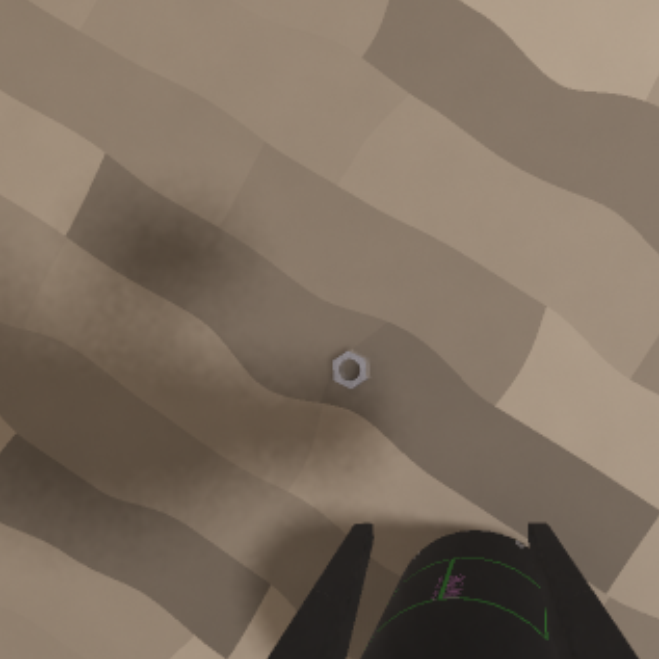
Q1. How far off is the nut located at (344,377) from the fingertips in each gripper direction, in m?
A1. left by 0.040 m, up by 0.009 m, forward by 0.124 m

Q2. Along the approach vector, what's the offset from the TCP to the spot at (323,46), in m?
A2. 0.140 m

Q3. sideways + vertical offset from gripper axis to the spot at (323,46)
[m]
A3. left by 0.048 m, up by 0.134 m

